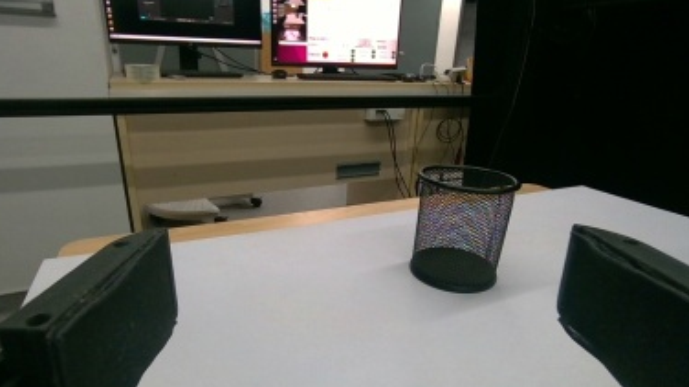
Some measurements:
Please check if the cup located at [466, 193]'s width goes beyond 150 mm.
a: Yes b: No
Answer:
b
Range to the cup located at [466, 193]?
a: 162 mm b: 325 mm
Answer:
b
